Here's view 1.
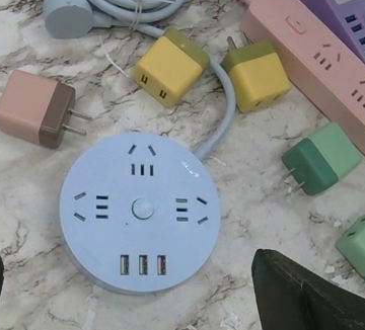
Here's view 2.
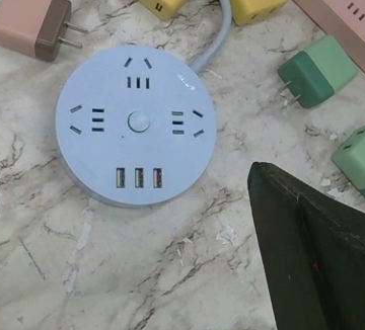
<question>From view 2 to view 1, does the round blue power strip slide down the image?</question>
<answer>Yes.</answer>
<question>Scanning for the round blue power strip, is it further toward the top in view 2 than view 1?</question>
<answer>Yes.</answer>
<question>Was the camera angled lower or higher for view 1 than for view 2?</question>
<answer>Higher.</answer>
